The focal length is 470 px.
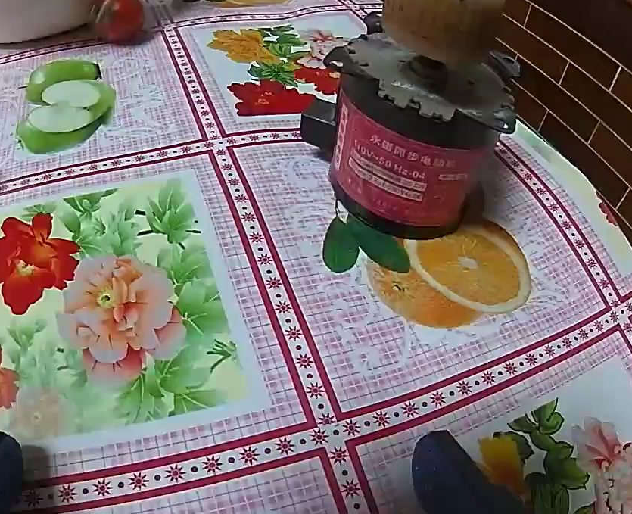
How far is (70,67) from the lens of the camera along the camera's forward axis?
0.214 metres

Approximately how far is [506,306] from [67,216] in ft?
0.513

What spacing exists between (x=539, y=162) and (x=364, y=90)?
106mm

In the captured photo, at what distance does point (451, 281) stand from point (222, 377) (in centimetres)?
8.4

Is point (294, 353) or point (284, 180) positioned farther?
point (284, 180)

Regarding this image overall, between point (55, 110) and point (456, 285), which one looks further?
point (55, 110)

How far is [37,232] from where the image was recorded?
14.1 cm

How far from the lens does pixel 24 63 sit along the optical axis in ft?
0.695

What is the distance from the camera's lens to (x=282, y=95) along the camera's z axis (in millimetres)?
213

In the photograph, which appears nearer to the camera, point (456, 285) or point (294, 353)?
point (294, 353)

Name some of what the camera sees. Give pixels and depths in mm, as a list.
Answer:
- red-labelled motor [421,153]: 138 mm

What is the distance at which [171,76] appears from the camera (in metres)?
0.212

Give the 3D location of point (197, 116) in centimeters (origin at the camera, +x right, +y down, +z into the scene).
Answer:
(-5.0, -6.2, 19.3)

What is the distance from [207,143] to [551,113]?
743 millimetres

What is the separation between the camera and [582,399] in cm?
13.2

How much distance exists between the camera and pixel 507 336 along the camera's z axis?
144 mm

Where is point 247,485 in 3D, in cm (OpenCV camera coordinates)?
(-1.5, 5.5, 10.2)

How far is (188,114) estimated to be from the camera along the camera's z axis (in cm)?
19.4
